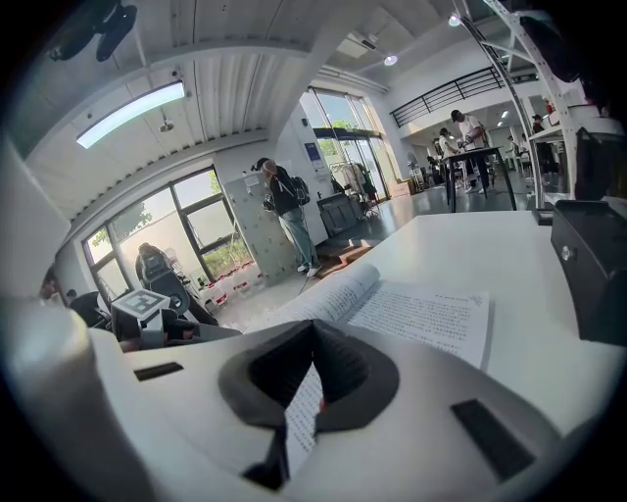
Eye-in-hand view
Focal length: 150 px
Taking the spot at pixel <410, 274> as the reference, the spot at pixel <232, 298> is farther away by 6.7 ft.
Taking the spot at pixel <407, 213> as the reference, the spot at pixel <310, 180> is farther away by 2.1 ft.
Taking the spot at pixel <242, 225> as the reference, the spot at pixel <313, 192> is farther away by 3.0 ft.
